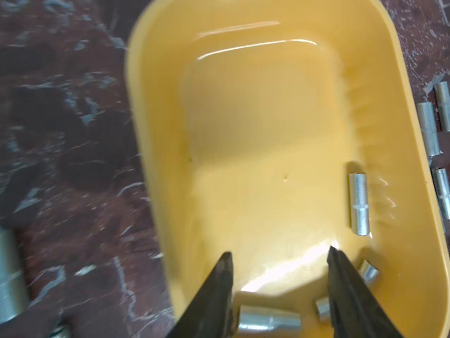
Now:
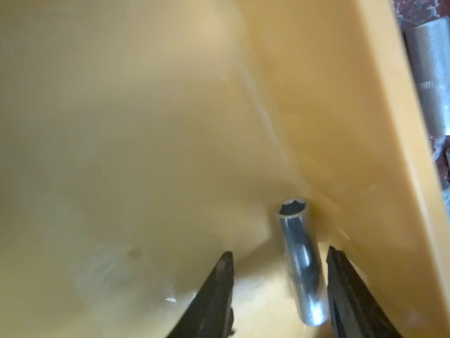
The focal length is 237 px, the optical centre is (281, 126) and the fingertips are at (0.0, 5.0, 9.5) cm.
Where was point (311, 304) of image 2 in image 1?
[362, 222]
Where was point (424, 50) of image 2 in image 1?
[420, 114]
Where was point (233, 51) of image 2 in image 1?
[341, 99]
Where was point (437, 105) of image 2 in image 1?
[426, 140]
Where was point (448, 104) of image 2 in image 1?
[431, 140]
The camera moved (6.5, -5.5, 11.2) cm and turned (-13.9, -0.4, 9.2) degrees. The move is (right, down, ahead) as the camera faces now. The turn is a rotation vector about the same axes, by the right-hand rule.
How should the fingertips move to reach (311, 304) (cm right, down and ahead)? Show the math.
Same point in image 1: (362, 222)
Lens distortion: small
With the camera's turn undone = (362, 222) rotated by (13.9, 0.4, -9.2) degrees = (368, 147)
Shift in y = 147 - 304 = -157 px
Pixels from centre = 147 - 126 = 21 px
Depth = (focal length * move down - pixels from centre * move ahead) / shift = (237 * (-5.5) - 21 * 11.2) / (-157) = (-1303.5 - 235.2) / (-157) = -1538.7 / (-157) = 9.8 cm
Right of the camera ~ 1.2 cm
Down from the camera ~ 6.9 cm
Offset = (right, down, depth) - fingertips = (1.2, 6.9, 9.8) - (0.0, 5.0, 9.5) = (1.2, 1.9, 0.3) cm
Between the fingers? maybe
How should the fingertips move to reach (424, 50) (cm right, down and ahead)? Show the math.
Same point in image 1: (420, 114)
Lens distortion: small
With the camera's turn undone = (420, 114) rotated by (13.9, 0.4, -9.2) degrees = (421, 30)
Shift in y = 30 - 50 = -20 px
Pixels from centre = 30 - 126 = -96 px
Depth = (focal length * move down - pixels from centre * move ahead) / shift = (237 * (-5.5) - (-96) * 11.2) / (-20) = (-1303.5 - (-1075.2)) / (-20) = -228.3 / (-20) = 11.4 cm
Right of the camera ~ 6.8 cm
Down from the camera ~ -3.4 cm
Offset = (right, down, depth) - fingertips = (6.8, -3.4, 11.4) - (0.0, 5.0, 9.5) = (6.8, -8.4, 1.9) cm
Between the fingers? no
